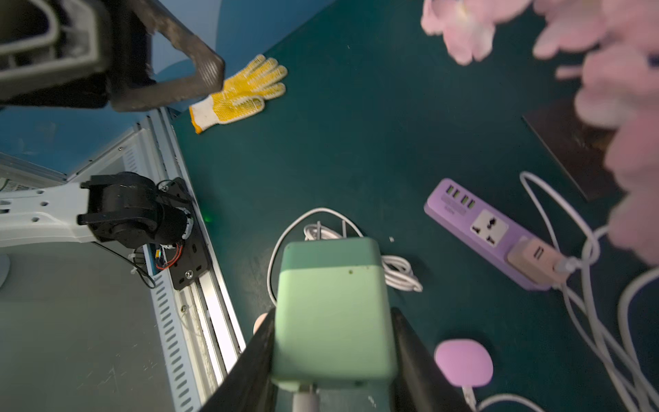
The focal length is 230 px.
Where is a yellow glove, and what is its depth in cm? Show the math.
Pixel: (242, 93)
Endpoints: (196, 131), (282, 65)
Apparent size = √((282 - 196)² + (131 - 65)²) = 108 px
True size ≈ 24.0 cm
Distance from the camera = focal length · true size / apparent size = 230 · 24.0 / 108 = 51.1 cm
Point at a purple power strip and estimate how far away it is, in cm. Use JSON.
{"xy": [493, 228], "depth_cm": 30.0}
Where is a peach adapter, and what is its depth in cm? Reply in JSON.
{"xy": [535, 258], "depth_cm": 25.7}
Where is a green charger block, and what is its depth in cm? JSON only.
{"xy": [335, 307], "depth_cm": 8.0}
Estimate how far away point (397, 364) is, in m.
0.074
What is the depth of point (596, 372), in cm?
25.7
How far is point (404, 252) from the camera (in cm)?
34.3
